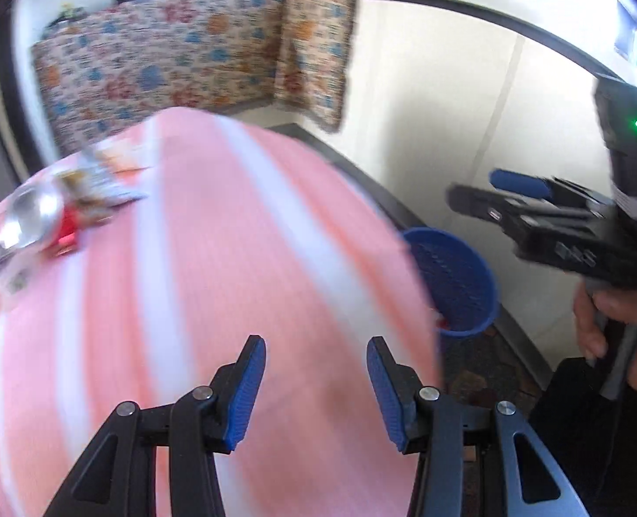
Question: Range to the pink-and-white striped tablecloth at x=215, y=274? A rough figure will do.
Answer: approx. 16 centimeters

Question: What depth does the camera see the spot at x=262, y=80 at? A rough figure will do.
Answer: approx. 91 centimeters

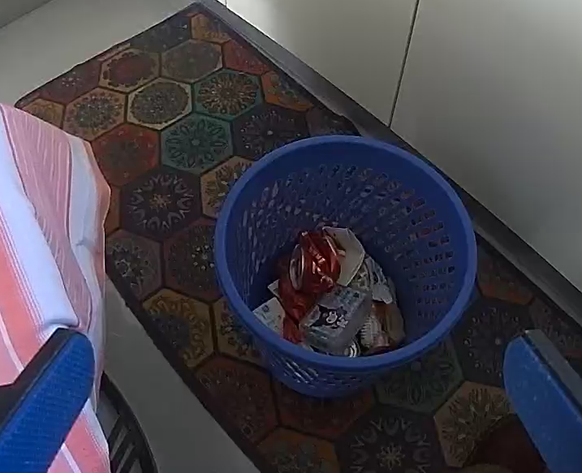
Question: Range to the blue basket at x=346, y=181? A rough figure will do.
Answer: approx. 56 centimeters

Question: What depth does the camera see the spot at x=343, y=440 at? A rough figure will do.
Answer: approx. 58 centimeters

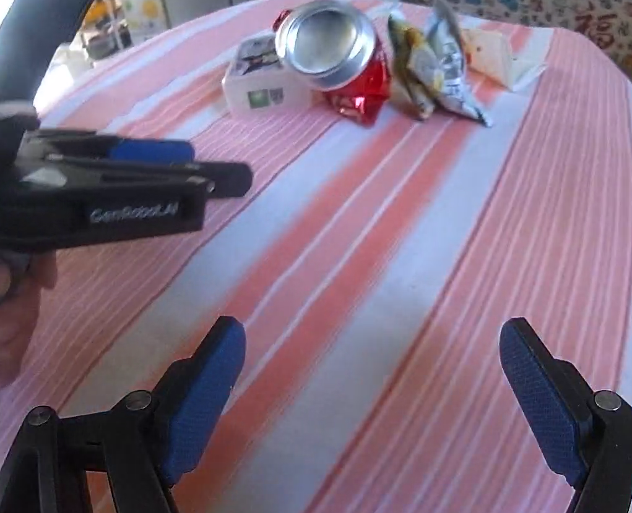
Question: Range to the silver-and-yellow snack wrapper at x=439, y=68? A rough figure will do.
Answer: approx. 19 centimeters

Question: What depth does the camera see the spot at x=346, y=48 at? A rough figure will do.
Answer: approx. 19 centimeters

